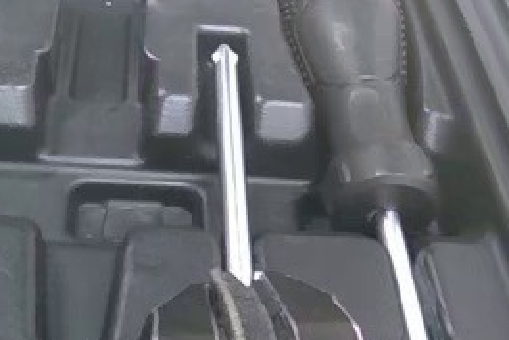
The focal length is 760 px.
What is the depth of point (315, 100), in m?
0.151
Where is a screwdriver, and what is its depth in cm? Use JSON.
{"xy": [342, 14], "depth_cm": 15.7}
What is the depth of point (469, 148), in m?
0.139
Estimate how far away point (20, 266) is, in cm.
11.7
